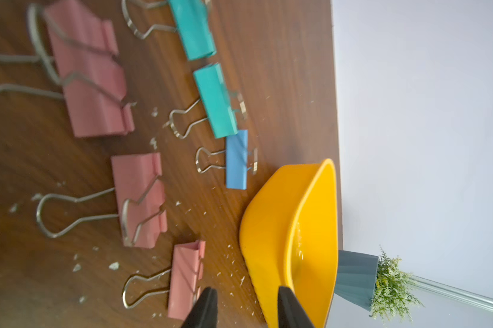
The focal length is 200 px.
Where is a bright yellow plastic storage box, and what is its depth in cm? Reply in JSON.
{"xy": [289, 225], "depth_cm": 17.3}
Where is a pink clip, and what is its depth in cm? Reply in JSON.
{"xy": [184, 291], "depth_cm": 15.4}
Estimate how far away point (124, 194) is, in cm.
11.5
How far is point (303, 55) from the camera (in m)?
0.324
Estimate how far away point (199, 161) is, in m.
0.171
